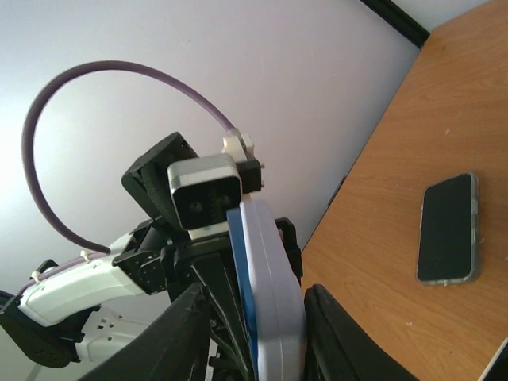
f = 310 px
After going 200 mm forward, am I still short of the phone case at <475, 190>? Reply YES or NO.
YES

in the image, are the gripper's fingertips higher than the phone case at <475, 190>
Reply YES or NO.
NO

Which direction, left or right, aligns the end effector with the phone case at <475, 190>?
right

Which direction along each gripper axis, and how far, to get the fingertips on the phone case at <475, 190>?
269 mm to the right; 104 mm down; 270 mm forward

